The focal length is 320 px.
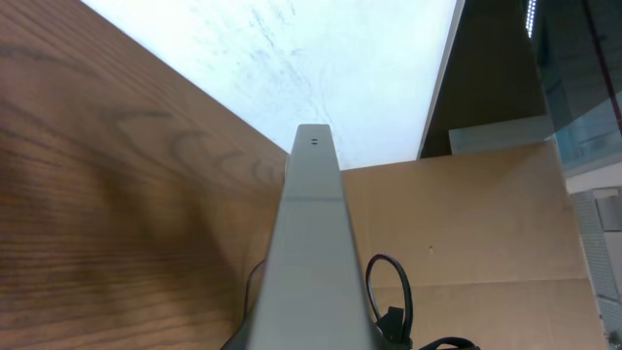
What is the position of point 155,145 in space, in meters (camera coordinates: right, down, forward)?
(-0.189, -0.036, 0.377)

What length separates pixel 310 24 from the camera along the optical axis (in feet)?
1.208

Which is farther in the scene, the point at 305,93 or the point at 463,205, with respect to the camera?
the point at 463,205

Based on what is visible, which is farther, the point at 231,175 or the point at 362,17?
the point at 231,175

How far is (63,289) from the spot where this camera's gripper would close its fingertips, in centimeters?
25.8

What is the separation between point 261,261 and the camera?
0.630 m

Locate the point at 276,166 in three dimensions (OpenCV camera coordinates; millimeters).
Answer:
(-93, -22, 794)

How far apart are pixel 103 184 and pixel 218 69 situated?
223 mm

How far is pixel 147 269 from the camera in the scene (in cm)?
33.7

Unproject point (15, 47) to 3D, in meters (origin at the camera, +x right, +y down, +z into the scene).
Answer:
(-0.229, -0.098, 0.240)

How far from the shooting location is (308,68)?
463 mm

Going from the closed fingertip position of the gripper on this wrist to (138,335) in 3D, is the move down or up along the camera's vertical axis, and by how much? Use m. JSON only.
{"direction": "down", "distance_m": 0.127}

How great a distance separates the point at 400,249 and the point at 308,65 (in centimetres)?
77.8

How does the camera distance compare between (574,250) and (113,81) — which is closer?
(113,81)

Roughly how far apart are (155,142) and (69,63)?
116 millimetres

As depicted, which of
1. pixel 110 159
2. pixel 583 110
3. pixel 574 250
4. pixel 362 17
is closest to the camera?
pixel 110 159

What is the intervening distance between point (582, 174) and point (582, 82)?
956mm

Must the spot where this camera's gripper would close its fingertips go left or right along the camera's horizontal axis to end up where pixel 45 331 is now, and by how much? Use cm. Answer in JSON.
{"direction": "left", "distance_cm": 19.9}

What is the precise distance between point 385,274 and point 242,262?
642 millimetres

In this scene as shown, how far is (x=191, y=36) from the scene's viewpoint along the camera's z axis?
14.53 inches

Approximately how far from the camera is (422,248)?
3.378ft

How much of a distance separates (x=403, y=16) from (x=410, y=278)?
860 mm

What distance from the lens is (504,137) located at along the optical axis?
3.607ft

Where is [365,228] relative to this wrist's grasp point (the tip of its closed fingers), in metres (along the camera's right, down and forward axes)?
(0.183, 0.152, 1.007)

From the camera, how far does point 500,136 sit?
43.45 inches

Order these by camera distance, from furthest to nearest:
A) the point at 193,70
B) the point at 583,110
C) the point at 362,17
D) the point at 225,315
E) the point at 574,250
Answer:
the point at 583,110 → the point at 574,250 → the point at 225,315 → the point at 193,70 → the point at 362,17

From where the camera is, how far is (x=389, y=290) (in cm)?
103.1
